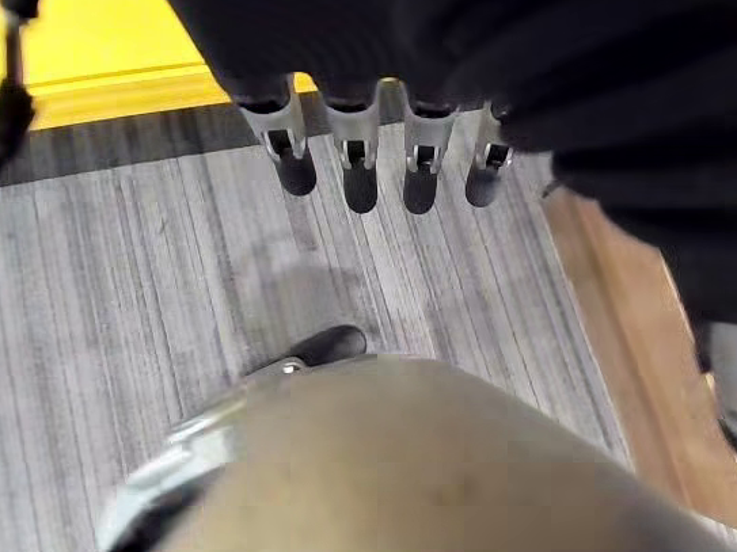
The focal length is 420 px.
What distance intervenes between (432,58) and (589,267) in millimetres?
637

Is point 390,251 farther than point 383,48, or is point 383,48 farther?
point 390,251

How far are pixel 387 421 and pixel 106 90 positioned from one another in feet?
1.53

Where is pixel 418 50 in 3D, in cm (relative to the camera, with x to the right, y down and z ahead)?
(0.8, -3.7, 7.1)

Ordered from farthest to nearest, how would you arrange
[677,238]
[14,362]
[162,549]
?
[14,362] > [162,549] > [677,238]

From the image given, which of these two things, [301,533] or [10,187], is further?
[10,187]

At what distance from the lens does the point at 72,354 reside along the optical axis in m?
0.55

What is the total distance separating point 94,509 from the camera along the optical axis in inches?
20.25

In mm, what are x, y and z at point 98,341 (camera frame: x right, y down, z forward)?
(-344, 85, 557)

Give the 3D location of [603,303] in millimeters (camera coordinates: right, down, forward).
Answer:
(347, 41, 608)

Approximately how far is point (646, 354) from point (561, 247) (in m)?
0.19

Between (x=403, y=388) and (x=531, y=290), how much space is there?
1.881 feet

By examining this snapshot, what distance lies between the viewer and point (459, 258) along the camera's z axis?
24.55 inches

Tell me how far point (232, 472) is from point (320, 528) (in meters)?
0.03

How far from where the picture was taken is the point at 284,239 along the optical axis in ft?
1.99

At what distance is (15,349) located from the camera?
54.9 centimetres

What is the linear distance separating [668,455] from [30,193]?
0.94 m

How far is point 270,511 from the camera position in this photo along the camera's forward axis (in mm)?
70

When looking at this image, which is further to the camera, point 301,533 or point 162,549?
point 162,549

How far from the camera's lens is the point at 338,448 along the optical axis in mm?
78

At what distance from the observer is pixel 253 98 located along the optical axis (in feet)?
0.36

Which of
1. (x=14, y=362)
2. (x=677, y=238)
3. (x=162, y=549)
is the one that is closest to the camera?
(x=677, y=238)

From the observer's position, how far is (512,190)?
659 mm
